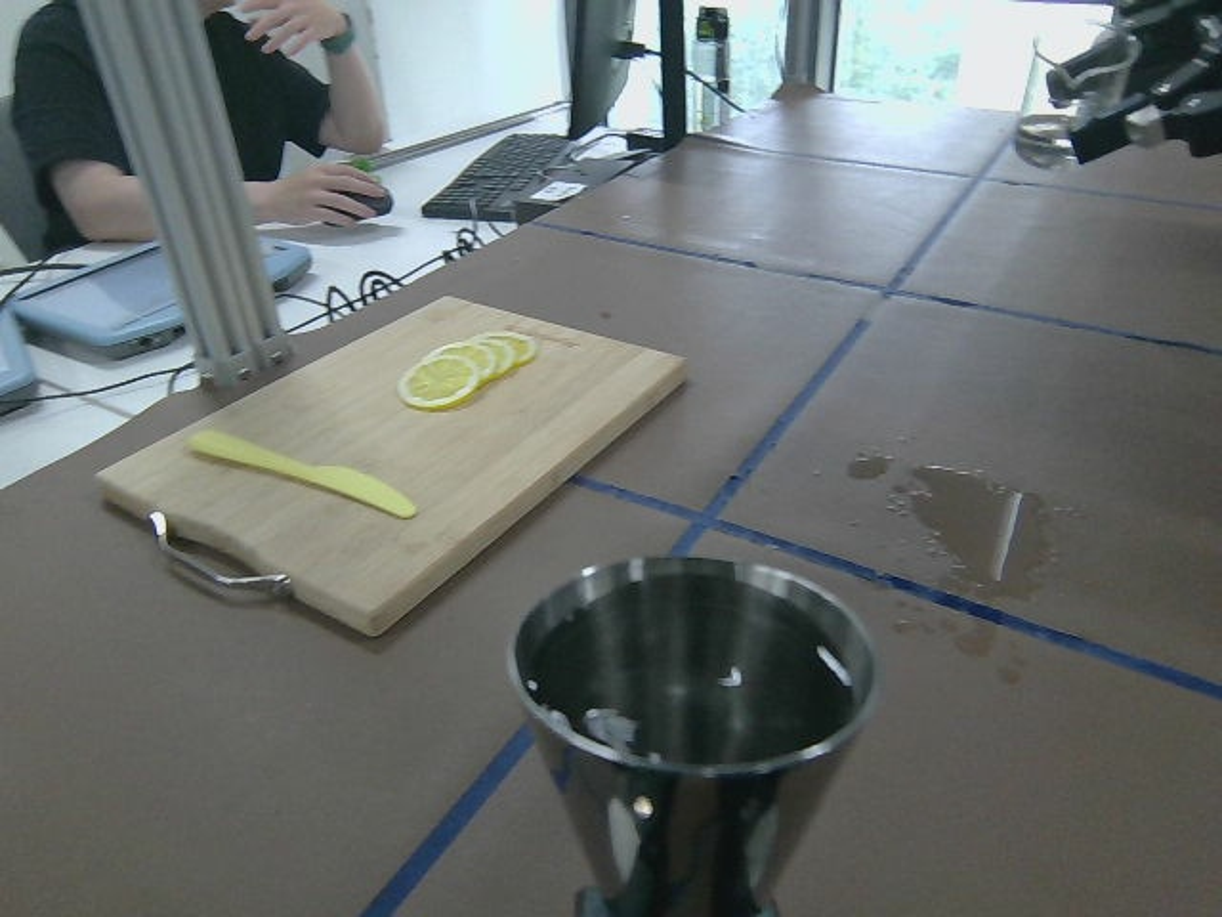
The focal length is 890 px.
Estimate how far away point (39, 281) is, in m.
1.071
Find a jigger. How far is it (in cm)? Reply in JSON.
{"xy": [697, 688], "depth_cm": 13.3}
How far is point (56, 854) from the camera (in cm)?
35.0
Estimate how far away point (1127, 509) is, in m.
0.529
